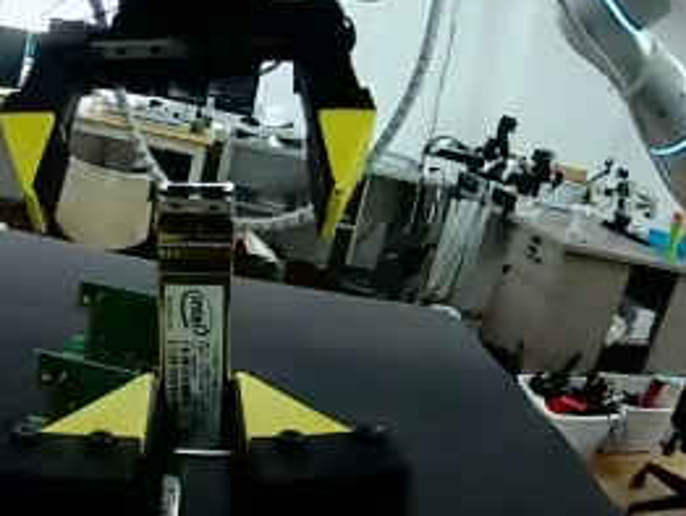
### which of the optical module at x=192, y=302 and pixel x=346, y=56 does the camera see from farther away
pixel x=346, y=56

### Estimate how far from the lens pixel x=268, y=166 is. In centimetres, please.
286 cm

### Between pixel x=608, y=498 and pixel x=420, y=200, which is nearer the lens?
pixel x=608, y=498

